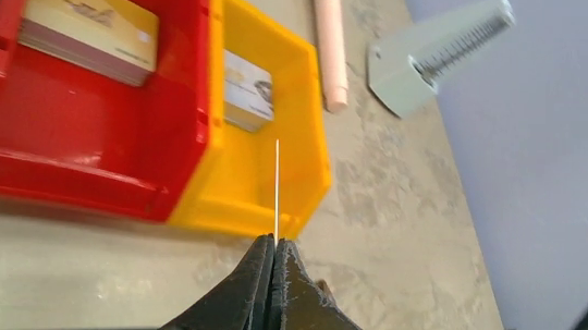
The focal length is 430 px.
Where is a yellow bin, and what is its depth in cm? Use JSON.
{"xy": [230, 210], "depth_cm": 30.6}
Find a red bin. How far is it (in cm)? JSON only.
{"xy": [53, 132], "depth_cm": 27.1}
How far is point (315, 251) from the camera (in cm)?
42.7
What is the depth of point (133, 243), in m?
0.290
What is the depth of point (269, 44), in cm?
37.5
